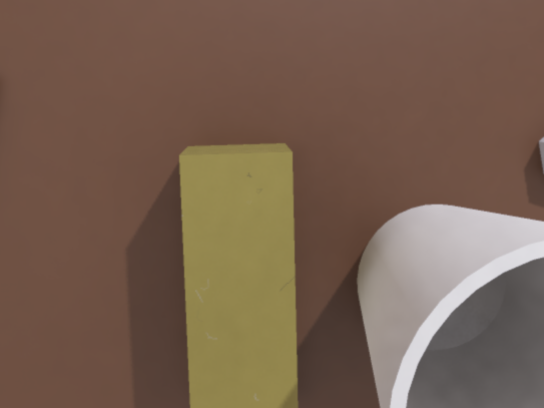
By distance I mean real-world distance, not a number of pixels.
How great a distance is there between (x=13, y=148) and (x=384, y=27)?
0.416ft

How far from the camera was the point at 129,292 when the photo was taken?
0.257 meters

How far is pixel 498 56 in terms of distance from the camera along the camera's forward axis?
250 mm

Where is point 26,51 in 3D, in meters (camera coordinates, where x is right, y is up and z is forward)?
(-0.079, 0.049, 0.244)

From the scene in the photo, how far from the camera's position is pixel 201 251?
0.718 feet

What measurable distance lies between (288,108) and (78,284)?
0.091 metres

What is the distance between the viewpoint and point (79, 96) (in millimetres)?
247

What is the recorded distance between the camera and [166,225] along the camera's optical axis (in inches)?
10.00

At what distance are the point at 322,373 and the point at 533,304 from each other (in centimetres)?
7.4

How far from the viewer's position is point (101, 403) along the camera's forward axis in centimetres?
26.2

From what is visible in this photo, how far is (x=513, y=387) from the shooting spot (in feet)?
0.741

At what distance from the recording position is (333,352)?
10.34 inches

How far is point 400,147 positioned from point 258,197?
0.061 meters

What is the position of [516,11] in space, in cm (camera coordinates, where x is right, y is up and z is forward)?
(7.9, 6.2, 24.9)
